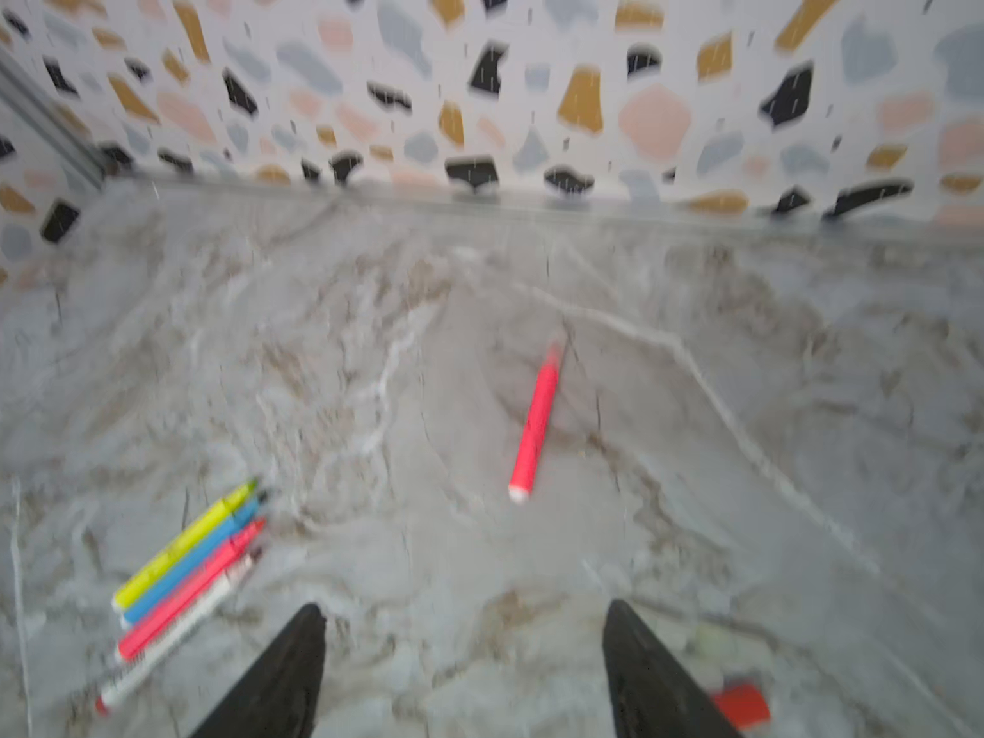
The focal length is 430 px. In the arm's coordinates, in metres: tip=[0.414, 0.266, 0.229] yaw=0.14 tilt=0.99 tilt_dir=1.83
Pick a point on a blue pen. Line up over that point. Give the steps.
Blue pen: at (241, 516)
Spot straight below the gripper: (519, 633)
Gap right in the image ≈ -0.204 m
Gap up in the image ≈ 0.073 m
Image right, in the arm's axes = (cos(yaw), sin(yaw)) = (cos(0.14), sin(0.14)) = (0.990, 0.140)
Image up, in the arm's axes = (-sin(yaw), cos(yaw)) = (-0.140, 0.990)
Move = gap right · image right + gap up · image up = -0.204 · (0.990, 0.140) + 0.073 · (-0.140, 0.990) = (-0.212, 0.044) m
Goal = tip + move = (0.414, 0.266) + (-0.212, 0.044) = (0.202, 0.310) m
Length of the move = √((-0.212)² + 0.044²) = 0.217 m
Already lined up (within 0.02 m)? 0.217 ≥ 0.02, so no
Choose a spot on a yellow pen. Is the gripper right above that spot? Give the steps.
Yellow pen: at (143, 580)
Spot straight below the gripper: (519, 633)
Gap right in the image ≈ -0.269 m
Gap up in the image ≈ 0.033 m
Image right, in the arm's axes = (cos(yaw), sin(yaw)) = (cos(0.14), sin(0.14)) = (0.990, 0.140)
Image up, in the arm's axes = (-sin(yaw), cos(yaw)) = (-0.140, 0.990)
Move = gap right · image right + gap up · image up = -0.269 · (0.990, 0.140) + 0.033 · (-0.140, 0.990) = (-0.271, -0.005) m
Goal = tip + move = (0.414, 0.266) + (-0.271, -0.005) = (0.143, 0.261) m
Length of the move = √((-0.271)² + (-0.005)²) = 0.271 m
Lined up (within 0.02 m)? 0.271 ≥ 0.02, so no
